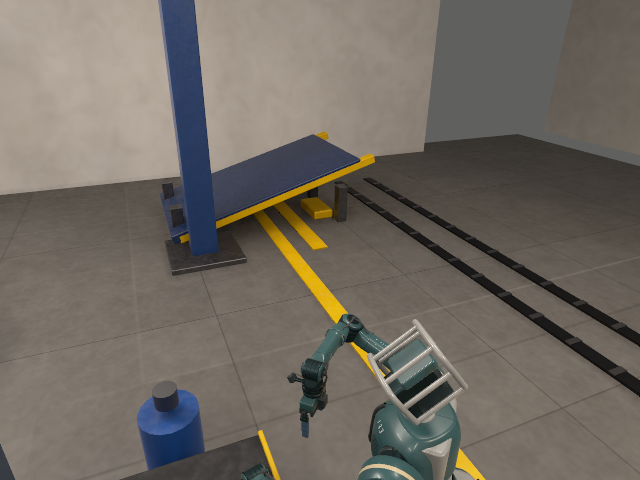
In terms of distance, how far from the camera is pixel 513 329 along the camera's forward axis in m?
3.51

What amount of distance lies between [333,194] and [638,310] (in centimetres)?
380.0

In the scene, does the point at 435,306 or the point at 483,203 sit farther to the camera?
the point at 483,203

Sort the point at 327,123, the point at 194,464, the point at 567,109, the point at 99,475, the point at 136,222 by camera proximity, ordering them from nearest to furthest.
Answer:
1. the point at 194,464
2. the point at 99,475
3. the point at 136,222
4. the point at 327,123
5. the point at 567,109

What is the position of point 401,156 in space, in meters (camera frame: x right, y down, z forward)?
(1.520, -1.558, 8.294)

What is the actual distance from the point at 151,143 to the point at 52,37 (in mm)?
1753

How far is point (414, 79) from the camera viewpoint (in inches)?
313.59

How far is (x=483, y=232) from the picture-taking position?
5.20 m

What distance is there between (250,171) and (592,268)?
3887 mm

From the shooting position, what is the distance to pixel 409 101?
8.10 m

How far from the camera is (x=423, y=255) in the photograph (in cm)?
464.7

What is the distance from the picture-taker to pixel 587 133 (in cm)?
951.2

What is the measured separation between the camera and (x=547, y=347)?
10.865ft

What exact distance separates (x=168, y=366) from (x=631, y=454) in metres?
2.87

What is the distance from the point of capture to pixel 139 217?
5.49 meters

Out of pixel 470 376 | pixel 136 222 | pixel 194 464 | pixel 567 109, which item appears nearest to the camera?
pixel 194 464

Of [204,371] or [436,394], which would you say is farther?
[204,371]

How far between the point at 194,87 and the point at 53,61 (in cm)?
327.0

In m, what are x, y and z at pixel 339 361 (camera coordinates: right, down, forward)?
(0.138, 0.860, 3.147)

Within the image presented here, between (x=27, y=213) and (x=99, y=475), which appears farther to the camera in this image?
(x=27, y=213)

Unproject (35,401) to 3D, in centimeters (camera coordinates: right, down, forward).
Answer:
(-177.9, 101.0, 278.1)

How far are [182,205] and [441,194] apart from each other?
11.725ft

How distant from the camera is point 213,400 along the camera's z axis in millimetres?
2804
